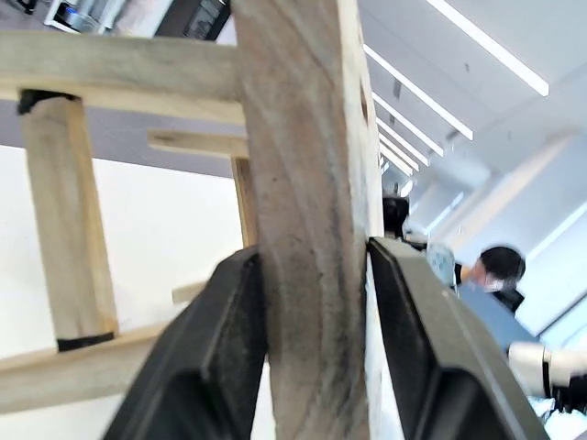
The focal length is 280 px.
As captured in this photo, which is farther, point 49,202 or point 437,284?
point 49,202

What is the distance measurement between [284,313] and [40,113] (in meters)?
0.112

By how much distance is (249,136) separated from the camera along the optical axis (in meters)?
0.077

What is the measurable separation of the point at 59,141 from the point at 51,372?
0.273 feet

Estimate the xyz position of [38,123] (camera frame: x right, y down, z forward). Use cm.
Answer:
(-9.7, -4.0, 9.9)

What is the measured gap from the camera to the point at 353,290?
0.253 ft

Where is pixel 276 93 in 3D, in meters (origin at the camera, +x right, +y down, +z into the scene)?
(-0.009, -0.039, 0.076)

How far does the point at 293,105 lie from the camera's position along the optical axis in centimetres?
7.6

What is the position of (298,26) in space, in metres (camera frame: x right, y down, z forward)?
(-0.003, -0.055, 0.074)

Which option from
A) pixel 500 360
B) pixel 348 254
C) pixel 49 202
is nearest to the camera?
pixel 500 360

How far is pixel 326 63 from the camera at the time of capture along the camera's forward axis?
0.075 metres

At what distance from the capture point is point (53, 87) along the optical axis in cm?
9.3

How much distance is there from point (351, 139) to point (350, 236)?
28mm

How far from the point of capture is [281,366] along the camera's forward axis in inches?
3.18

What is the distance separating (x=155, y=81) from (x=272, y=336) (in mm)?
88

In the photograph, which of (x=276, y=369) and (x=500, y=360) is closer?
(x=500, y=360)

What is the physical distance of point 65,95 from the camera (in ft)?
0.320

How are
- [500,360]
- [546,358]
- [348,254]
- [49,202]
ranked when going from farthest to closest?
1. [546,358]
2. [49,202]
3. [348,254]
4. [500,360]

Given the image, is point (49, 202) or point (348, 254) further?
point (49, 202)

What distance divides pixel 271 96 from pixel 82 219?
8.6 cm

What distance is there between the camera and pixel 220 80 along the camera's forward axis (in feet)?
0.285

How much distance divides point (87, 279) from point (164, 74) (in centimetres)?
8.0

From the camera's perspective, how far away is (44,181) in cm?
10.3
